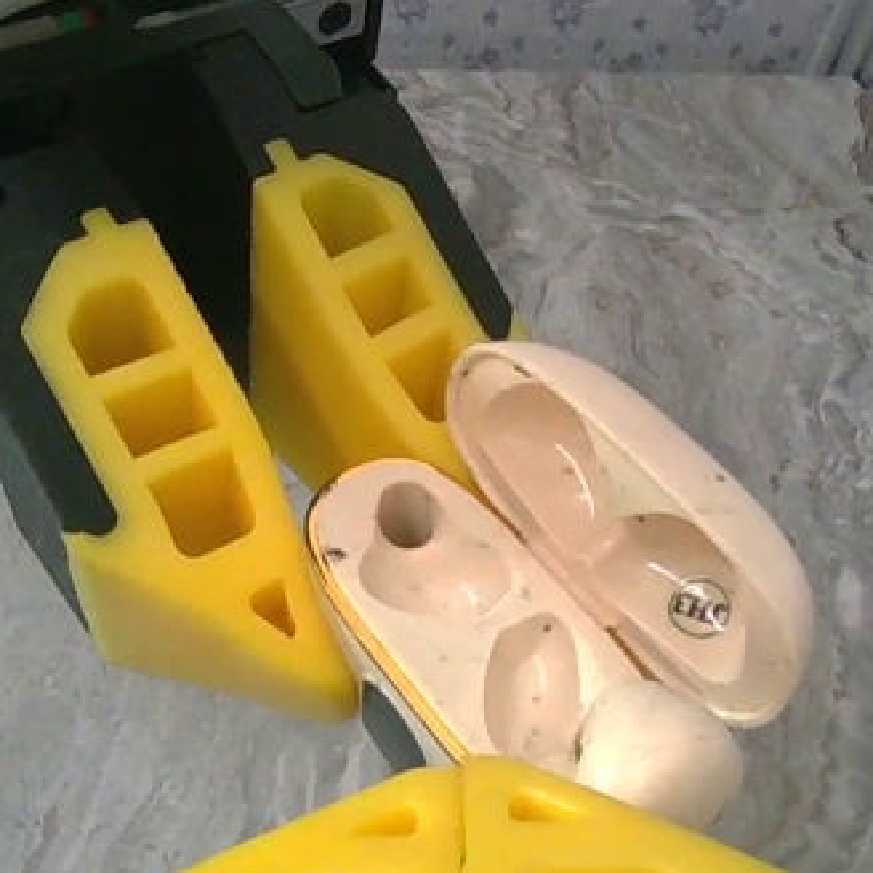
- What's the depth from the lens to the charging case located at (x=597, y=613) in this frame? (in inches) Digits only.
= 5
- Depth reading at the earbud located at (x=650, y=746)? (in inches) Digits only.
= 4
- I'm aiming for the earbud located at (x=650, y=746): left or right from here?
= right
